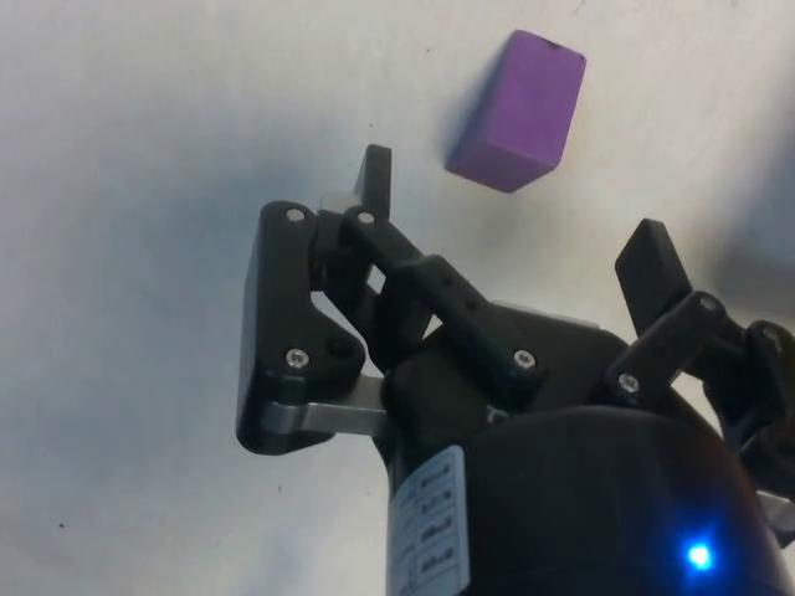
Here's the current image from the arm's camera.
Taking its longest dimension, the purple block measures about 0.06 meters.
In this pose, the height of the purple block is 0.03 meters.
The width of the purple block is 0.03 meters.
